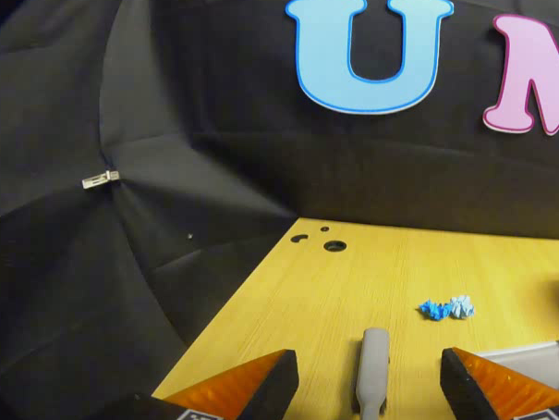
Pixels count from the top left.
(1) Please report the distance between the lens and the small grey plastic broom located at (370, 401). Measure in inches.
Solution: Approx. 9.1 in.
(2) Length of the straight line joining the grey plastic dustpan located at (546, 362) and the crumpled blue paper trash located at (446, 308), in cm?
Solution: Approx. 20.1 cm.
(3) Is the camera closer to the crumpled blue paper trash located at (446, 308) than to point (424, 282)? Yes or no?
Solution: Yes.
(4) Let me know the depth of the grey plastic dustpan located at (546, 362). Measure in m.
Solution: Approx. 0.240 m.
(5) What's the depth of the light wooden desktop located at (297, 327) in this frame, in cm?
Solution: Approx. 43.3 cm.
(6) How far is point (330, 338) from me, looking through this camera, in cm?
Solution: Approx. 40.1 cm.
